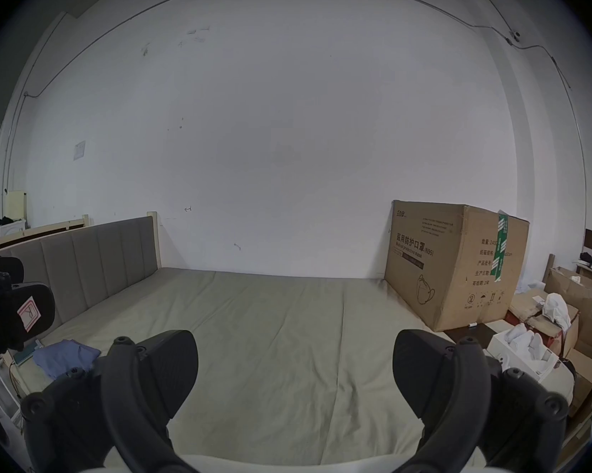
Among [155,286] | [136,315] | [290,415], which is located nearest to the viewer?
[290,415]

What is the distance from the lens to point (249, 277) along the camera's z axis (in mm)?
1114

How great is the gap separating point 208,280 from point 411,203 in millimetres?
1151

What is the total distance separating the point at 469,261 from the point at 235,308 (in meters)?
0.929

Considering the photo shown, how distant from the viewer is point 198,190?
112.1 cm

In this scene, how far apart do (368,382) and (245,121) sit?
132.3 centimetres

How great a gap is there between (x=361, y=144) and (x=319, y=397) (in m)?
1.190

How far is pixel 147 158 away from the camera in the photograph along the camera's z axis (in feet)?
3.550

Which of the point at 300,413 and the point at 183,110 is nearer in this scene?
the point at 300,413

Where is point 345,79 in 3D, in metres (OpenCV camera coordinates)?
(0.309, -0.973, 0.989)

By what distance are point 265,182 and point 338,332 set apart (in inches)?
33.63

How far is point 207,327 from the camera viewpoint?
2.043ft

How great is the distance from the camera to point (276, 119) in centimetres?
104.7

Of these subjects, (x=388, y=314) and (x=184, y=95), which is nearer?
(x=388, y=314)

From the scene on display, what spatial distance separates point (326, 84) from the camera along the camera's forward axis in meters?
1.001

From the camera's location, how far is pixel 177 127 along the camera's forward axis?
1049 millimetres

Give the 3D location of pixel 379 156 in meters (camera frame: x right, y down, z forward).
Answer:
(0.490, -0.472, 1.070)

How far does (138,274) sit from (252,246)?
0.722m

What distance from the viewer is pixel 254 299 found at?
863 mm

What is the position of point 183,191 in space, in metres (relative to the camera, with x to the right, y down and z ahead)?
(-0.699, -0.287, 1.121)

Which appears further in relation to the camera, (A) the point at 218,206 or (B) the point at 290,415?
(A) the point at 218,206

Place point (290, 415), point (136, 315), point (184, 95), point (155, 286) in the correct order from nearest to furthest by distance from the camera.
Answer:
point (290, 415) < point (136, 315) < point (155, 286) < point (184, 95)

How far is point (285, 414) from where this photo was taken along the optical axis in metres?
0.326
